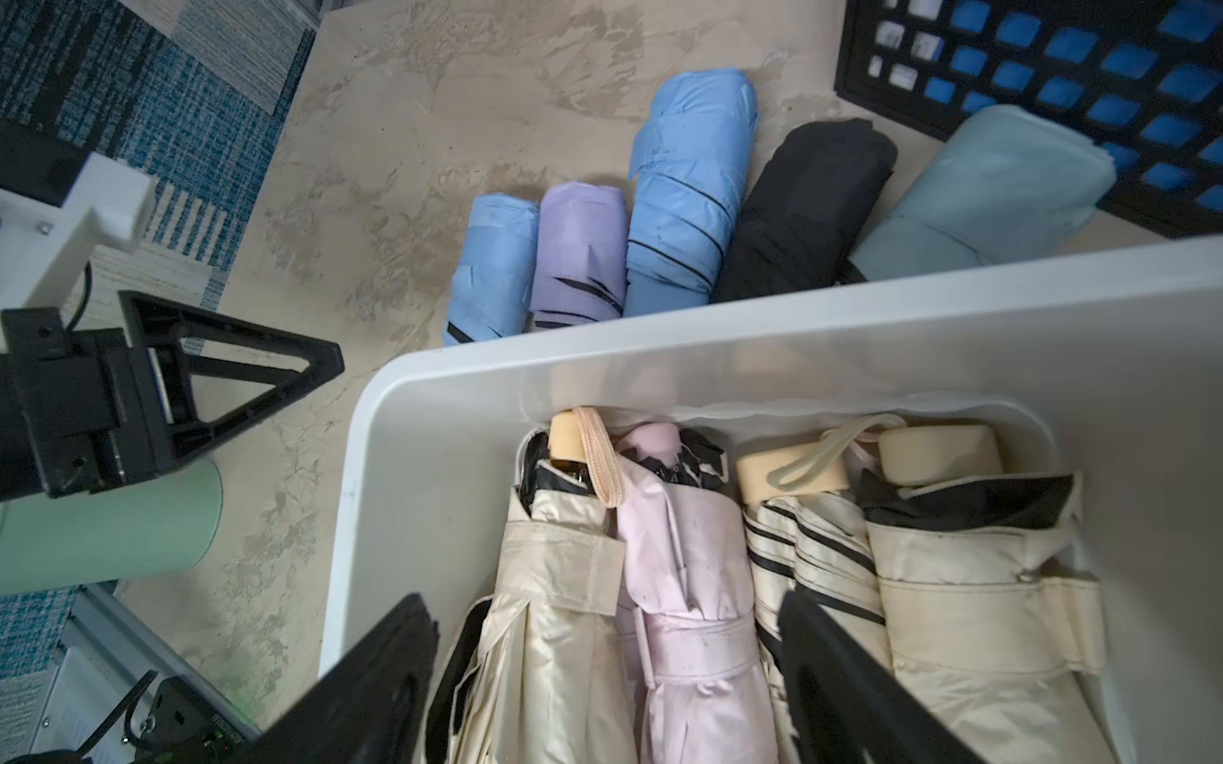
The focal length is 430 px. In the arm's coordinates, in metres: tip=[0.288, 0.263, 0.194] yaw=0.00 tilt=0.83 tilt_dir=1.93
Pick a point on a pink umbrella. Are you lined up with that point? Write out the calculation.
Pink umbrella: at (688, 563)
Spot straight below the gripper: (695, 573)
Offset right in the picture ≈ -0.003 m
Offset up in the picture ≈ 0.003 m
Picture right, in the arm's axes = (cos(yaw), sin(yaw)) = (cos(0.00), sin(0.00)) = (1.000, 0.000)
Picture up, in the arm's axes = (-sin(yaw), cos(yaw)) = (0.000, 1.000)
Move = offset right × picture right + offset up × picture up = -0.003 × (1.000, 0.000) + 0.003 × (0.000, 1.000) = (-0.003, 0.003) m
Target = tip + move = (0.288, 0.263) + (-0.003, 0.003) = (0.285, 0.266) m
Distance to move = √((-0.003)² + 0.003²) = 0.004 m
Lined up (within 0.02 m)? 0.004 < 0.02, so yes
